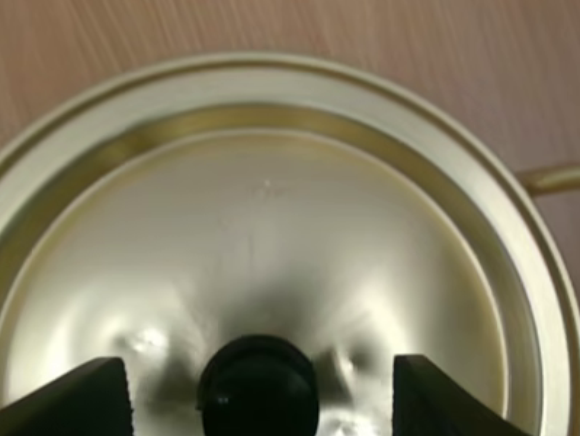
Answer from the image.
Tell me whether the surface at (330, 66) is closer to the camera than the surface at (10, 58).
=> Yes.
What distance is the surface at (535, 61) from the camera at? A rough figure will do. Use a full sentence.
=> Measured from the camera, the surface at (535, 61) is 9 inches away.
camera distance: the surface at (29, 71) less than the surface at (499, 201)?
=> No.
